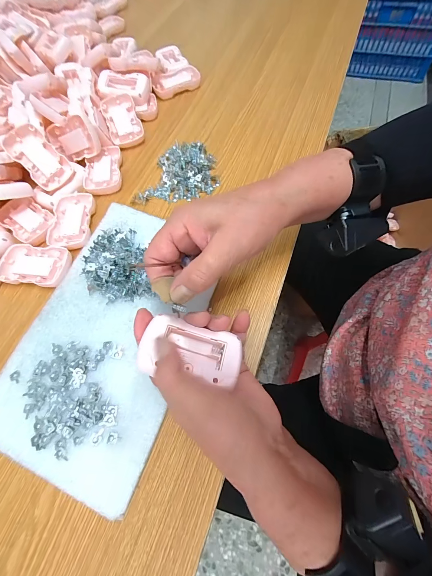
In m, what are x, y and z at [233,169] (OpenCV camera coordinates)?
(0.027, -0.182, 0.391)

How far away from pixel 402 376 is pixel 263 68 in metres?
0.591

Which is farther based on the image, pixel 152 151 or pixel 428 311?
pixel 152 151

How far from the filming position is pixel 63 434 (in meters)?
0.245

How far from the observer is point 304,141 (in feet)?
1.335

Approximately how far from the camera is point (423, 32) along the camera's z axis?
1.396 m

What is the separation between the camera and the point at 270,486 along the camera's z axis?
6.86 inches

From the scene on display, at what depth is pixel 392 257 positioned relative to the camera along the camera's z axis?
0.495m

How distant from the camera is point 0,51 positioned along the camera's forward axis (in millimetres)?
422

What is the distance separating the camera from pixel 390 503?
6.38 inches

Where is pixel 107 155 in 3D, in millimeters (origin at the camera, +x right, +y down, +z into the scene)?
(-176, -215, 412)

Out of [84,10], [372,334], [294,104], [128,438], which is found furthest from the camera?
[84,10]

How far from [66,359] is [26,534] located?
0.151 metres

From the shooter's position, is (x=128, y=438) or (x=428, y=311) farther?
(x=128, y=438)

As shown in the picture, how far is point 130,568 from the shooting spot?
211 mm

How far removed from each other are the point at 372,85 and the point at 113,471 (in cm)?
229.9

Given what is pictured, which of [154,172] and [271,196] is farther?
[154,172]

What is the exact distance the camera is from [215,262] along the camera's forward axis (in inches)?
7.38

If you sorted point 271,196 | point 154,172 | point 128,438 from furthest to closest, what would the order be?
point 154,172, point 128,438, point 271,196

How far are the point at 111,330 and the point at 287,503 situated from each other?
0.737 feet

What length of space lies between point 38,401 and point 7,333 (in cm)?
10.7

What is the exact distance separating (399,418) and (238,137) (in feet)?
1.428

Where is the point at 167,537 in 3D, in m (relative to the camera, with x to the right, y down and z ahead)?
(-0.041, 0.214, 0.218)
